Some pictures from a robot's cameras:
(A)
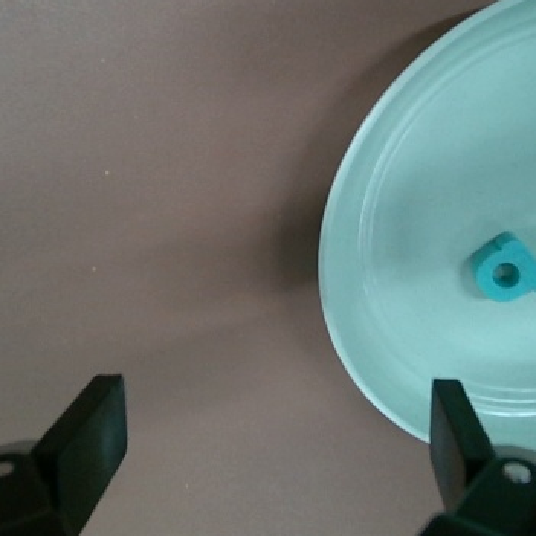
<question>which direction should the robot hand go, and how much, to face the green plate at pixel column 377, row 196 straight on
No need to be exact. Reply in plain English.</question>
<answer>Adjust 0.03 metres right and 0.05 metres up.</answer>
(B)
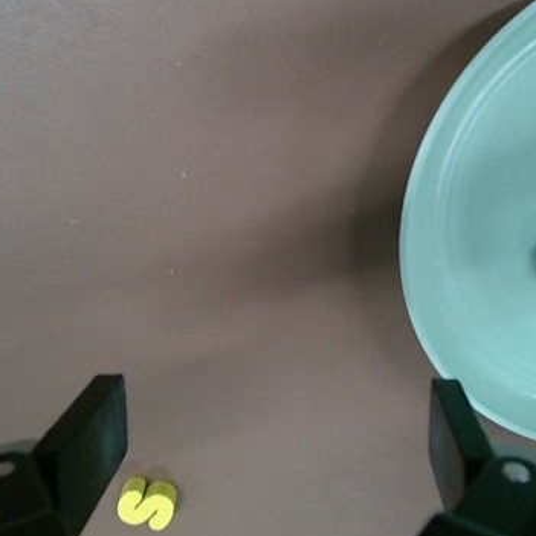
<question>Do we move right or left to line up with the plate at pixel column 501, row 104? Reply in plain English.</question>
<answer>Right!</answer>
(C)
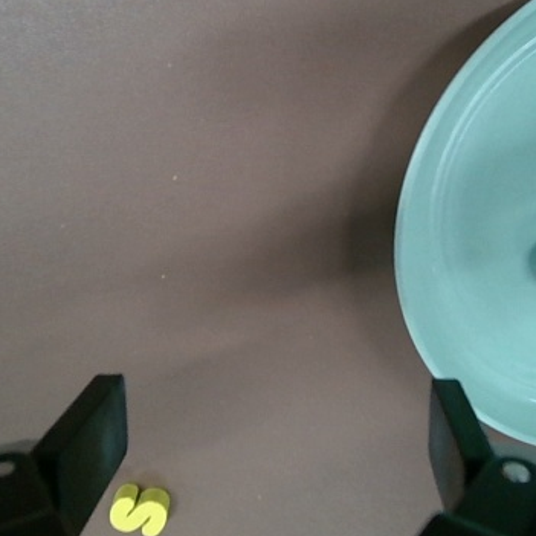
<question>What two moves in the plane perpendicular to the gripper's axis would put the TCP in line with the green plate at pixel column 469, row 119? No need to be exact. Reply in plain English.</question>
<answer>It needs 0.06 metres right and 0.08 metres up.</answer>
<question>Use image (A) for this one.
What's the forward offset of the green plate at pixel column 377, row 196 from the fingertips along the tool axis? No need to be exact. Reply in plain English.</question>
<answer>0.06 metres ahead.</answer>
